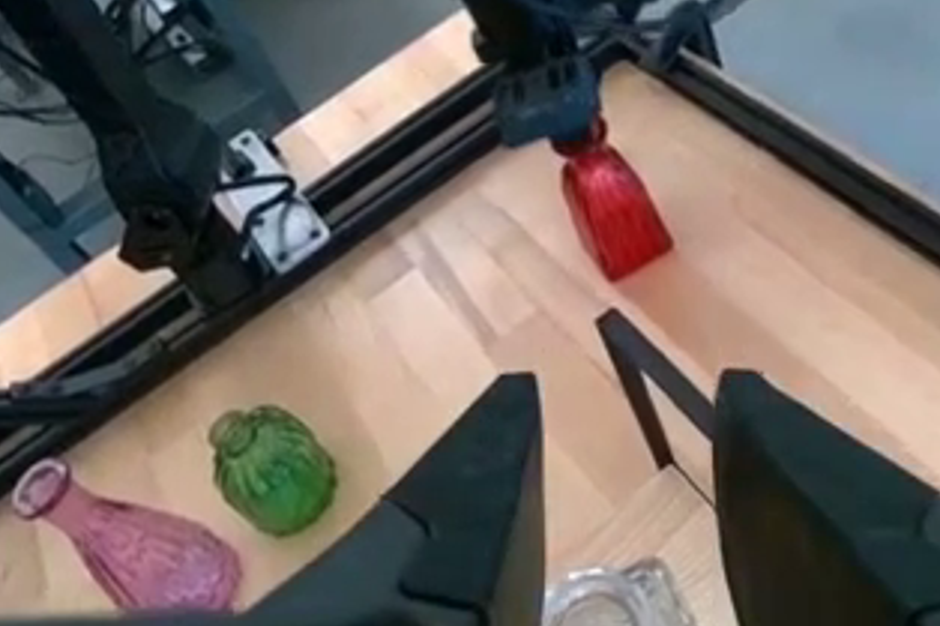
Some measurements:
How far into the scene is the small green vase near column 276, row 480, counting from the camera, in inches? 23.2 inches
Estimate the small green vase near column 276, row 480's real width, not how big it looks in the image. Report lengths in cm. 8.7 centimetres
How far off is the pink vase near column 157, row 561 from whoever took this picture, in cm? 55.9 centimetres
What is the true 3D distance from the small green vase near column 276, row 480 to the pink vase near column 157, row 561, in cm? 8.0 centimetres
